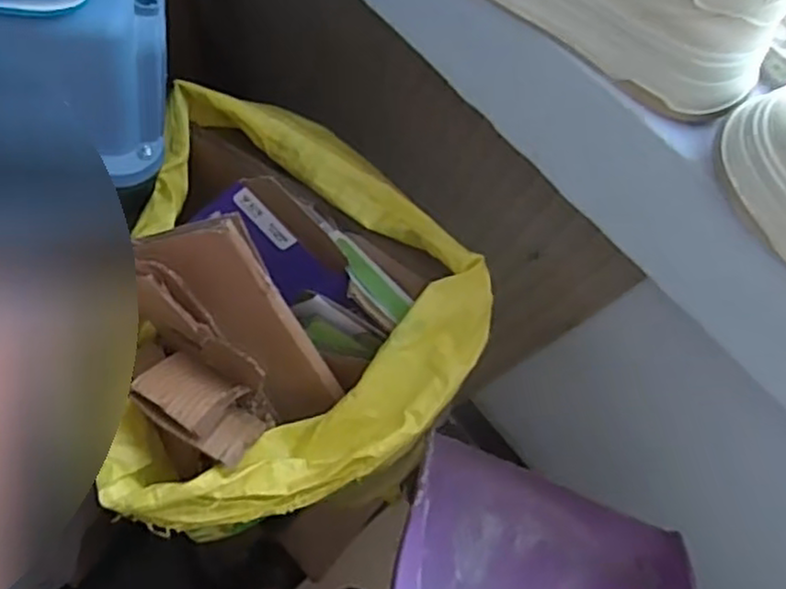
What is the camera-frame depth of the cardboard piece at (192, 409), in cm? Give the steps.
Edge pixels: (138, 373), (255, 442)
Real size parallel to the image plane ≈ 11.3 cm
Size in pixels = √((255 - 138)² + (442 - 373)²) = 136 px
Focal length ≈ 700 px
Depth = focal length × real size / size in pixels = 700 × 11.3 / 136 = 58.2 cm
